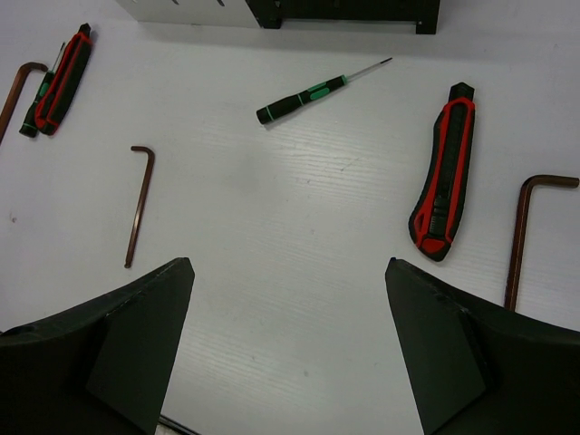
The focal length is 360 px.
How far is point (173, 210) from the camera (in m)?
0.401
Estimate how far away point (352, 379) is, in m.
0.313
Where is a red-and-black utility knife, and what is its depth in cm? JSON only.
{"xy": [433, 222], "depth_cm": 29.8}
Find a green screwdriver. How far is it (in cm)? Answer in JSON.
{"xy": [285, 106], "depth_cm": 36.7}
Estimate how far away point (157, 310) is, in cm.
11.2
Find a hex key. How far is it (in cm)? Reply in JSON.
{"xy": [538, 180], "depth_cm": 29.1}
